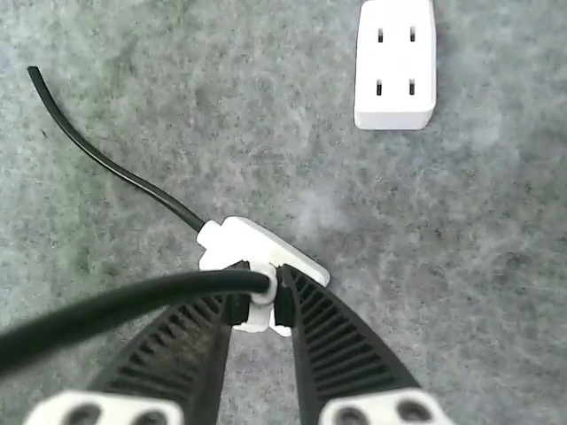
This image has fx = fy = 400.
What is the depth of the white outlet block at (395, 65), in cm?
14.5
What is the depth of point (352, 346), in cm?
9.5
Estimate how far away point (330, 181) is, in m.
0.17
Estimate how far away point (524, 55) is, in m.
0.16
